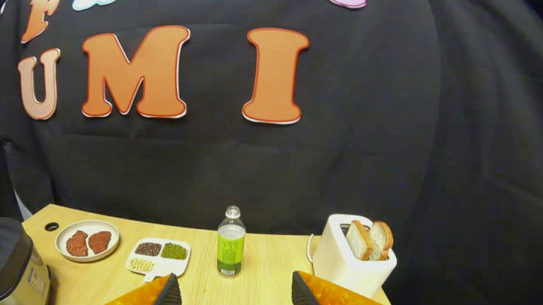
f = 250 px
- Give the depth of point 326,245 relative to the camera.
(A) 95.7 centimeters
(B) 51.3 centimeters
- B
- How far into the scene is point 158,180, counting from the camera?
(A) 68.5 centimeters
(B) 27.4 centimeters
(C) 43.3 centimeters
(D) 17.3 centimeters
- A
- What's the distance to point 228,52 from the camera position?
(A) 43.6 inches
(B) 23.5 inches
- B
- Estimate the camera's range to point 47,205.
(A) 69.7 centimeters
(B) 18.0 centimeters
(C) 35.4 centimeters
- A
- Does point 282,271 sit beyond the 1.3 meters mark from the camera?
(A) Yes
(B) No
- B
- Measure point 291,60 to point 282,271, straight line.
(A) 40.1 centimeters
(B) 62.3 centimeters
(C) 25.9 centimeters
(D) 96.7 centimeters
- B
